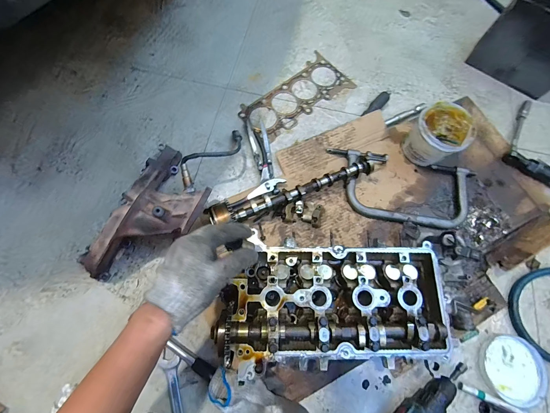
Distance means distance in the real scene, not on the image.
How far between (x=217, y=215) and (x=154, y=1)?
799 millimetres

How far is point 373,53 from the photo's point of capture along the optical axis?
76.9 centimetres

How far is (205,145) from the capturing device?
24.98 inches

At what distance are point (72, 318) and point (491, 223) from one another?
3.058 feet

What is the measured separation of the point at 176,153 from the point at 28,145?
357 mm

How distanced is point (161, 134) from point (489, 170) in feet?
2.75

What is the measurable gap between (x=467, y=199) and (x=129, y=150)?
0.82m

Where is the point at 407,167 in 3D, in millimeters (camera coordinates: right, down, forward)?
(335, -99, 636)

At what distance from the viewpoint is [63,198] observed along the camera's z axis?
1.862ft

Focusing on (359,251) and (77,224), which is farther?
(77,224)

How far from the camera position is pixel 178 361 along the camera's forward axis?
475 millimetres

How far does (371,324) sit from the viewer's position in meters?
0.38

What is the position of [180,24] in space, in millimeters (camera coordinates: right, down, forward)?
(-287, -556, 770)

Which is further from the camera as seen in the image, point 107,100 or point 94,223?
point 107,100

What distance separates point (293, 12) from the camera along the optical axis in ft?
2.65

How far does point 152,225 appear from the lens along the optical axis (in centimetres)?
45.4

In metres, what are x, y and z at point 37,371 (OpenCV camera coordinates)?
(-0.433, 0.301, 0.460)

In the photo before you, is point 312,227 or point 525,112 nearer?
point 312,227

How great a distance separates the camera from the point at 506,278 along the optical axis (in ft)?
1.83

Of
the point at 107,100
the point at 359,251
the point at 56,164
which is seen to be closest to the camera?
the point at 359,251

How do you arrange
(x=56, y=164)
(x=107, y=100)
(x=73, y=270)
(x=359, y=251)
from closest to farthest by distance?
(x=359, y=251), (x=73, y=270), (x=56, y=164), (x=107, y=100)

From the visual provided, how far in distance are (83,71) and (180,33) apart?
29.3 centimetres

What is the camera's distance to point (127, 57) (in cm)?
71.7
